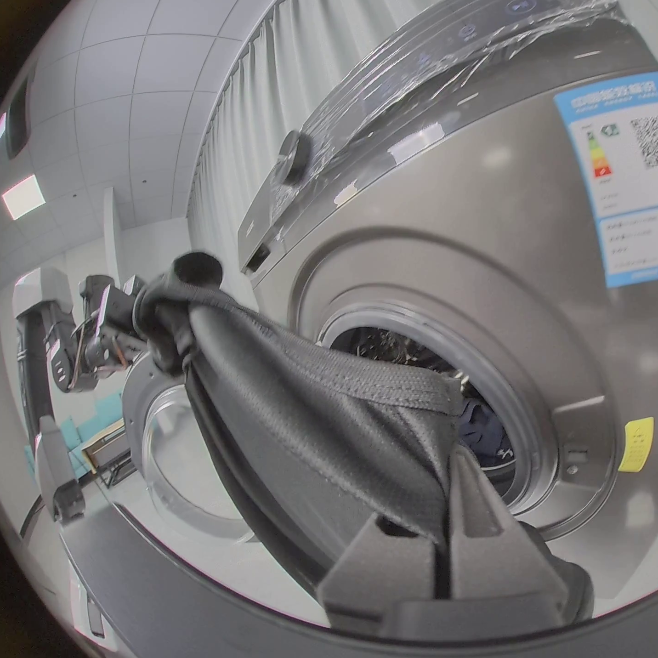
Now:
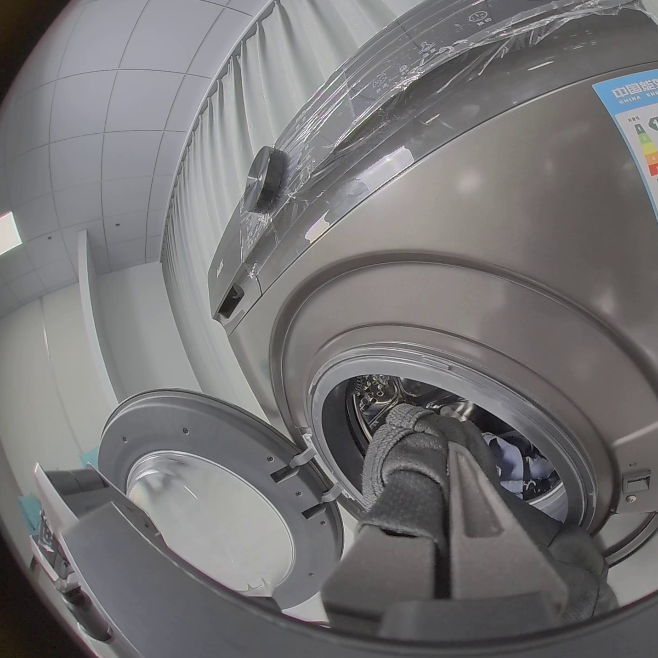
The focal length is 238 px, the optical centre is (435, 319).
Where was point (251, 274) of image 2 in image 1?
[278, 236]
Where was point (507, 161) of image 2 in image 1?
[478, 162]
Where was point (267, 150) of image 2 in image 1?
[295, 133]
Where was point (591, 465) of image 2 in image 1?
[537, 429]
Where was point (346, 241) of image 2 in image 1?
[355, 216]
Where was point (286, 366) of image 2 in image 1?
[302, 317]
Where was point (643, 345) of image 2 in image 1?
[581, 326]
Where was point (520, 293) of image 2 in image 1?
[482, 270]
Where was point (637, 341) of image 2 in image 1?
[576, 321]
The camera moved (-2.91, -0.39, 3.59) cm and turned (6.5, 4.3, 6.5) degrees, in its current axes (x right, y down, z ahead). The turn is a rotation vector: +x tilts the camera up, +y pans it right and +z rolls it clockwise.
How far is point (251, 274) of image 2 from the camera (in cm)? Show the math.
Match in image 1: (278, 236)
Lens distortion: too large to triangulate
Estimated depth: about 21.2 cm
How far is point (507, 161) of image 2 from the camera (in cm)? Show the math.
Match in image 1: (478, 162)
Lens distortion: too large to triangulate
Estimated depth: about 10.0 cm
